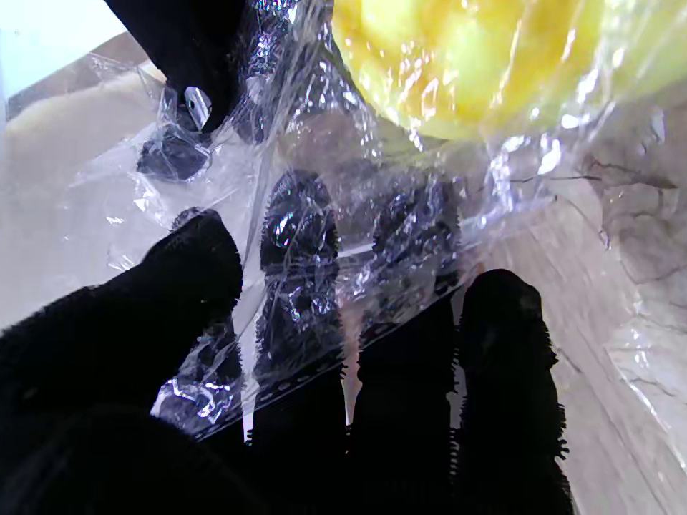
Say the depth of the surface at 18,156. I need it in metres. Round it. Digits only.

0.87

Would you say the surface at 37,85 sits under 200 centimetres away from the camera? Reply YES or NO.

YES

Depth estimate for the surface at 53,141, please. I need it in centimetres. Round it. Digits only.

87

